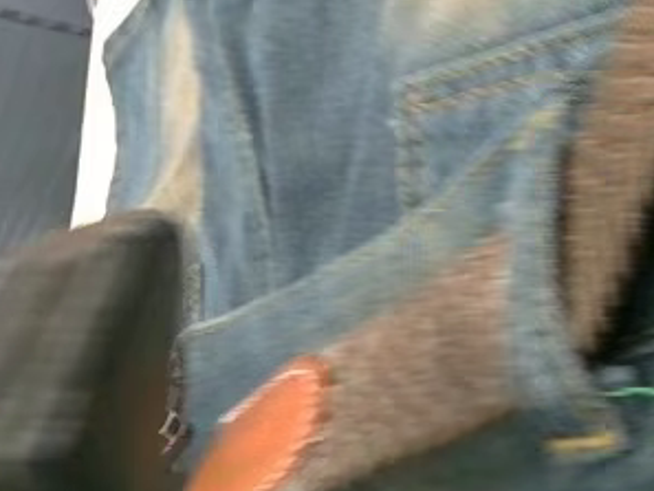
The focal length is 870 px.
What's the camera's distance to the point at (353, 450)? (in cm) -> The camera is 13.6 centimeters from the point at (353, 450).
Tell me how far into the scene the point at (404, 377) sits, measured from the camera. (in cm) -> Maybe 12.9 centimeters.
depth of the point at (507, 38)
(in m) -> The depth is 0.158 meters.
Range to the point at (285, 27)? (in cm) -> The camera is 24.2 centimeters from the point at (285, 27).
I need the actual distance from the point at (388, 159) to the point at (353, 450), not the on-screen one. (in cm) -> 7.7 centimeters
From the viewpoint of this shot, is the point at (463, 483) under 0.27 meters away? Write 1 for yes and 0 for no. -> 1
